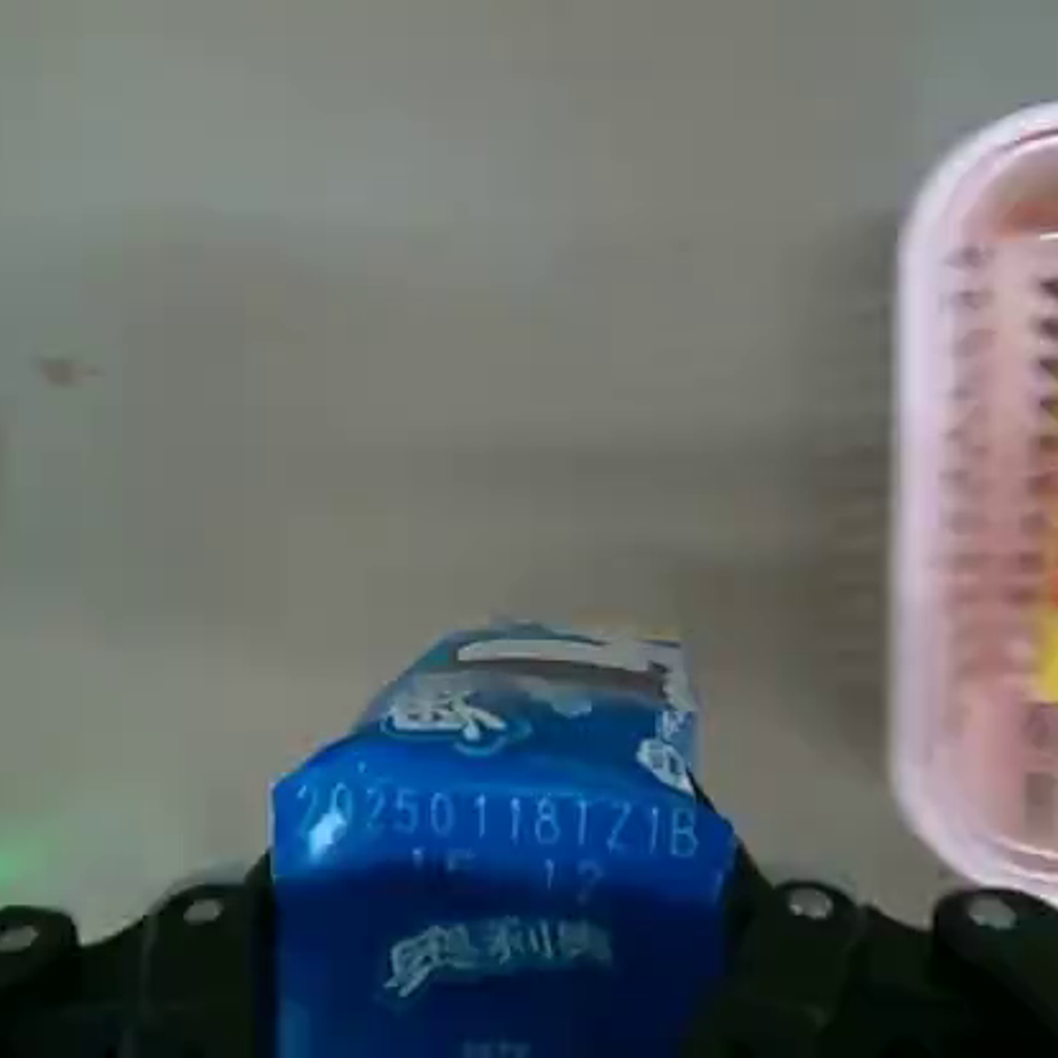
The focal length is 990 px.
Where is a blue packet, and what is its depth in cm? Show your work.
Pixel: (500, 860)
Opposite edges: (274, 840), (735, 840)
Size in pixels = 735 - 274 = 461 px
Actual size ≈ 5.2 cm
Depth = focal length * actual size / size in pixels = 990 * 5.2 / 461 = 11.2 cm
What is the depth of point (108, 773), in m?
0.80
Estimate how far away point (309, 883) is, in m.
0.11
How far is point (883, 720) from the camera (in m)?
0.52
